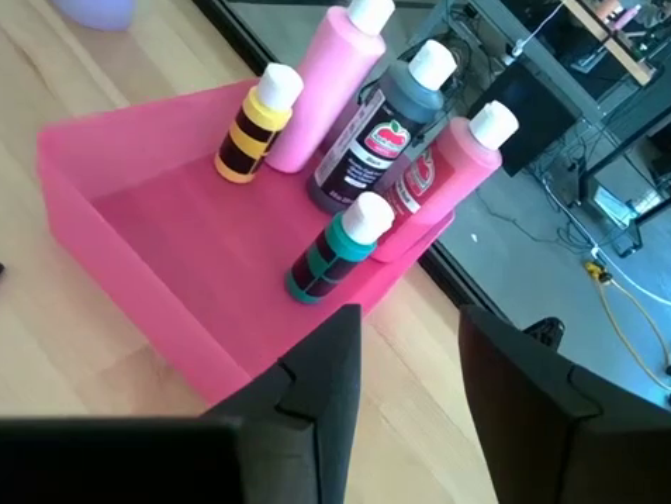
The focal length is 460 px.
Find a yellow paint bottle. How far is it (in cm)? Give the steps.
Position in the image: (266, 110)
Edge pixels: (237, 111), (278, 134)
Size in the image = sqrt((278 - 237)**2 + (134 - 111)**2) = 47 px
Real size ~ 3.2 cm
Depth = focal length * real size / size in the image = 460 * 3.2 / 47 = 31.3 cm
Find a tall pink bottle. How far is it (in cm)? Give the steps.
Position in the image: (348, 47)
Edge pixels: (299, 65), (355, 95)
Size in the image = sqrt((355 - 299)**2 + (95 - 65)**2) = 64 px
Real size ~ 4.7 cm
Depth = focal length * real size / size in the image = 460 * 4.7 / 64 = 33.8 cm
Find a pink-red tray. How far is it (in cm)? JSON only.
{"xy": [187, 241], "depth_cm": 31.6}
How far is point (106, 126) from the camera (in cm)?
25.5
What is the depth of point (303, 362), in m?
0.075
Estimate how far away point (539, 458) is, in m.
0.067
